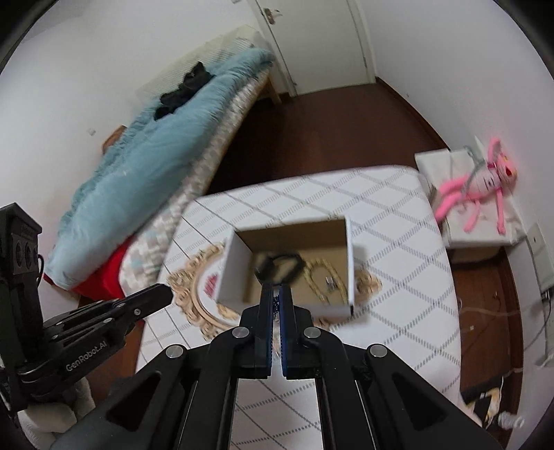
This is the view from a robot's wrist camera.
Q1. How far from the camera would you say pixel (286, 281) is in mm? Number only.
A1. 309

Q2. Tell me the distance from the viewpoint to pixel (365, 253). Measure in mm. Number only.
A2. 303

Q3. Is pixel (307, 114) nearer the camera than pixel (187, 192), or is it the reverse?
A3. pixel (187, 192)

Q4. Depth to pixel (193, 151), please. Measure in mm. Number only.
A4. 614

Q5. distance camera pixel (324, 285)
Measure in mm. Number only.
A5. 297

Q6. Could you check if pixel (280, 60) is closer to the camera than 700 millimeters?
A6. no

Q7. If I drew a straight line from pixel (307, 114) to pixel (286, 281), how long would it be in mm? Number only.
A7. 1629

